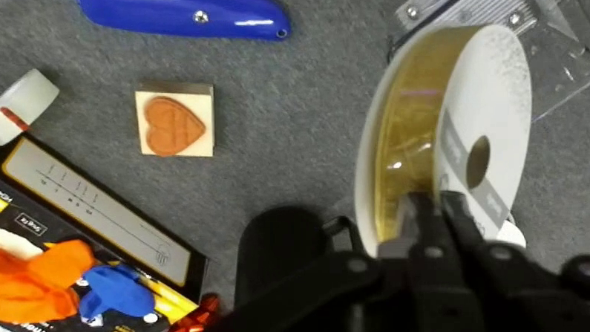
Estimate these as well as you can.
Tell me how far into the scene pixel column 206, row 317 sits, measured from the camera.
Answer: 0.512 m
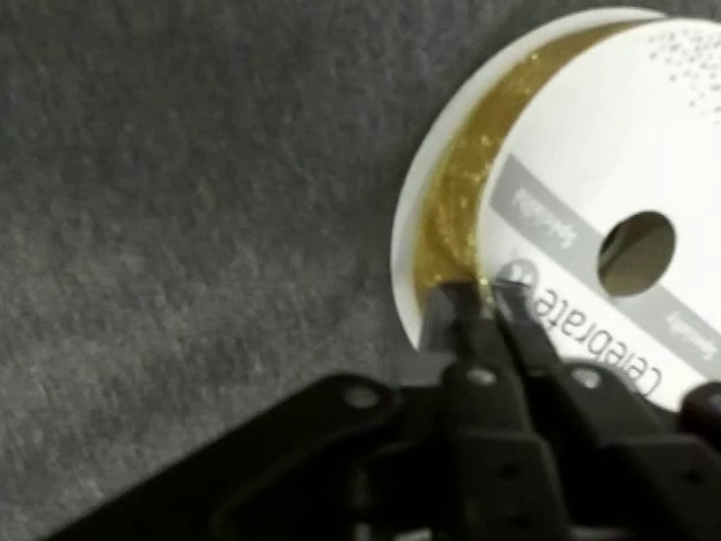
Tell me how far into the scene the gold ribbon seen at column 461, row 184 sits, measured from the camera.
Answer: 0.171 m
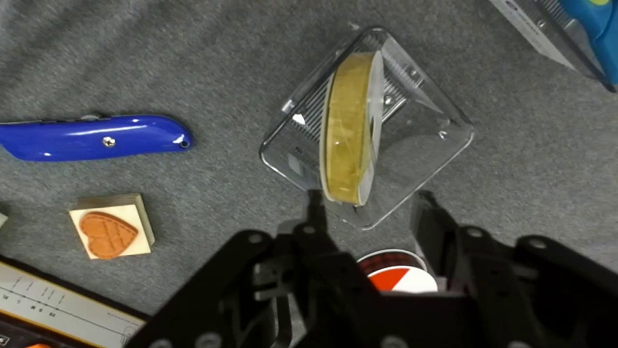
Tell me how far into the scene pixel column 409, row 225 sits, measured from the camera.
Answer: 0.372 m
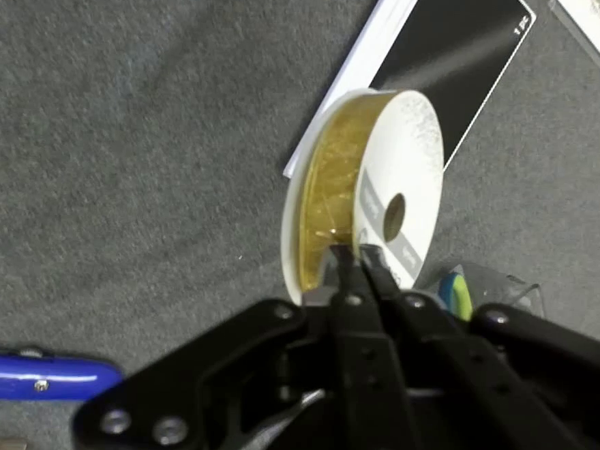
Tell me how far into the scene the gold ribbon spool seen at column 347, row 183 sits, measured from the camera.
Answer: 0.170 m
